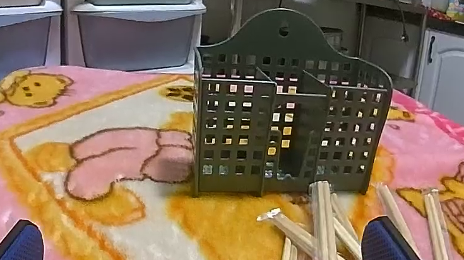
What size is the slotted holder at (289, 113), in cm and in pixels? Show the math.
True span ≈ 17.4 cm
Edges: (291, 192), (295, 11)
Span in the image = √((295 − 291)² + (192 − 11)²) = 181 px
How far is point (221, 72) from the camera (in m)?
0.379
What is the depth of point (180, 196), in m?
0.334
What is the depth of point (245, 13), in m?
1.439
